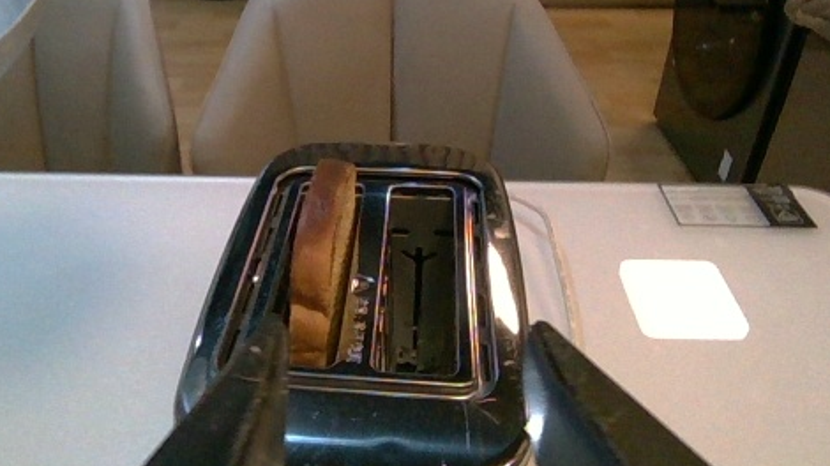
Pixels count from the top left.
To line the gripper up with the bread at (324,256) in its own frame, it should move 1.8 cm to the left and 11.2 cm down.
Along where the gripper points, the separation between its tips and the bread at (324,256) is 17.5 cm.
